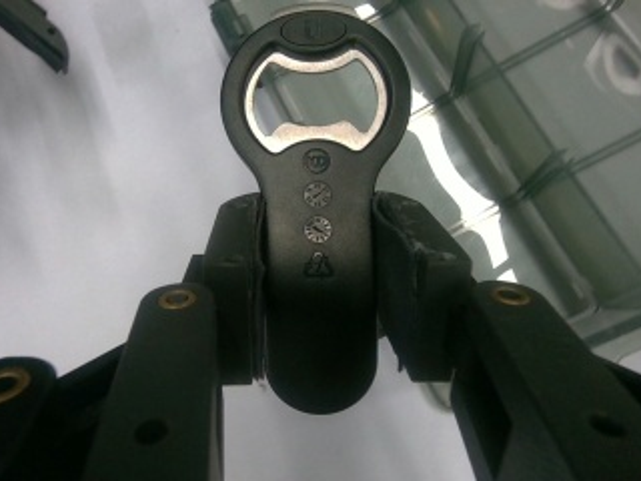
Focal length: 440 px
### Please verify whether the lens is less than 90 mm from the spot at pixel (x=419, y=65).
nope

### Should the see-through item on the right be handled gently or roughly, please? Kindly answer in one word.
Gently

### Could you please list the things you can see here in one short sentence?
I can see a black bottle opener held by gripper jaws, a clear divided item, and part of a dark object on a white surface.

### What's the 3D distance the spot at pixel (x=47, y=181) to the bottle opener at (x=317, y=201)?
183 mm

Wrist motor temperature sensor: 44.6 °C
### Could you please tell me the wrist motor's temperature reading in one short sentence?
The wrist motor temperature reads 44.6 °C.

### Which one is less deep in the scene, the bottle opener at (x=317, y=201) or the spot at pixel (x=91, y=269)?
the bottle opener at (x=317, y=201)

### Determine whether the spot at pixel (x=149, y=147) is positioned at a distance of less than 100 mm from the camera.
nope

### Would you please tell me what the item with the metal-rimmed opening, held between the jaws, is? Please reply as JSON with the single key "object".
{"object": "bottle opener"}

